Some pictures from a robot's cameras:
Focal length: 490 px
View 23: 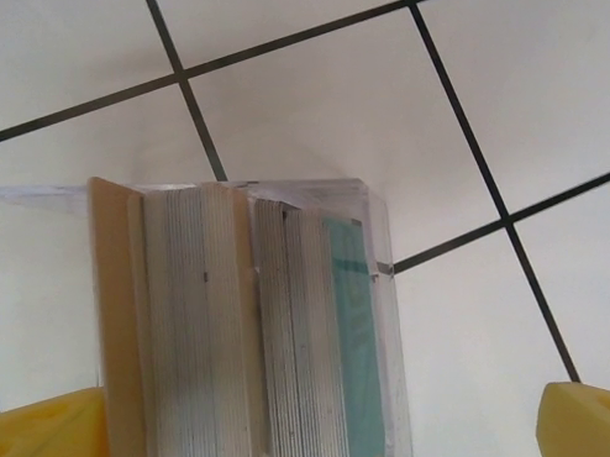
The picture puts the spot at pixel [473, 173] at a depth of twenty centimetres.
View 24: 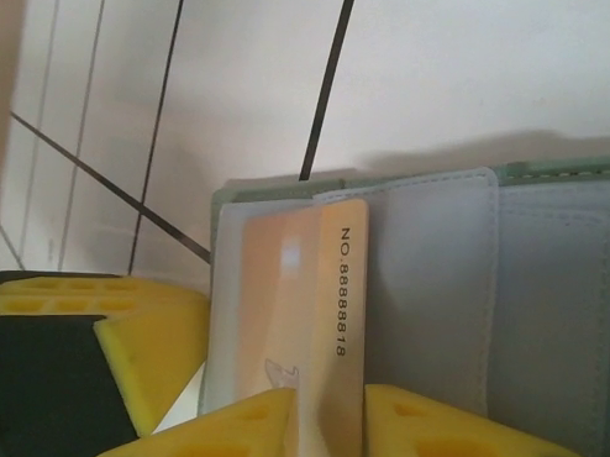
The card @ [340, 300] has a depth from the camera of ten centimetres.
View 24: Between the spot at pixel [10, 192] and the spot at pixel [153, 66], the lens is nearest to the spot at pixel [153, 66].
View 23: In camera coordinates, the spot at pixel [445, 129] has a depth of twenty centimetres.
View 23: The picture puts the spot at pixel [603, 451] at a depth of seven centimetres.
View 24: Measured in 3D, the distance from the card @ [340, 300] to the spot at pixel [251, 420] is three centimetres.
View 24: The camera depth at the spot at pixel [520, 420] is eight centimetres.
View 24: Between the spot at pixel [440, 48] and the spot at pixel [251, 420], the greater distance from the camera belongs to the spot at pixel [440, 48].
